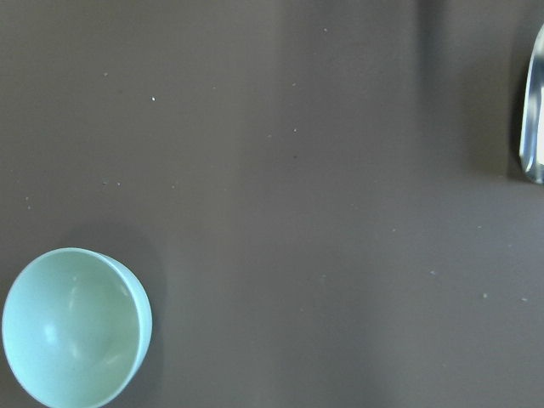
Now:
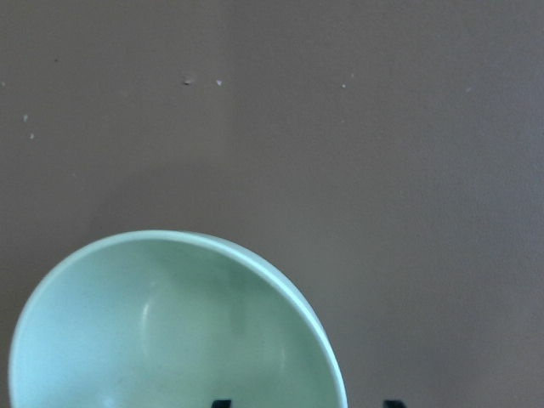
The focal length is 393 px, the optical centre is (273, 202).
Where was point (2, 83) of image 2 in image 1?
[15, 179]
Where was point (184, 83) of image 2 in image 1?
[99, 182]
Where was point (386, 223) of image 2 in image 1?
[186, 249]
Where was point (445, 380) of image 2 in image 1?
[214, 331]
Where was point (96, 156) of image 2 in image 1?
[56, 216]
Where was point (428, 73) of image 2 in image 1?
[204, 181]
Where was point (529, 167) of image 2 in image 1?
[246, 224]
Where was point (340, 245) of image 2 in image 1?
[166, 260]
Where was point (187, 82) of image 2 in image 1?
[101, 181]
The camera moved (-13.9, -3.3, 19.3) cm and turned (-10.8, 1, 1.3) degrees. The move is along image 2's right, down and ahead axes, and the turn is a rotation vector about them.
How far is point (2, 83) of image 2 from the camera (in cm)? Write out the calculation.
Same point in image 1: (15, 179)
Lens distortion: small
Corrected for the turn = (15, 179) rotated by (10.8, -1, -1.3) degrees = (-4, 108)
Disparity in y = 108 - 83 = 25 px
Pixels from centre = 108 - 202 = -94 px
Depth = (focal length * move down - pixels from centre * move ahead) / disparity = (393 * (-3.3) - (-94) * 19.3) / 25 = (-1296.9 - (-1814.2)) / 25 = 517.3 / 25 = 20.7 cm
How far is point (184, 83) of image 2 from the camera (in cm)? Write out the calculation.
Same point in image 1: (99, 182)
Lens distortion: small
Corrected for the turn = (99, 182) rotated by (10.8, -1, -1.3) degrees = (85, 110)
Disparity in x = 85 - 184 = -99 px
Pixels from centre = 85 - 273 = -188 px
Depth = (focal length * move right - pixels from centre * move ahead) / disparity = (393 * (-13.9) - (-188) * 19.3) / (-99) = (-5462.7 - (-3628.4)) / (-99) = -1834.3 / (-99) = 18.5 cm
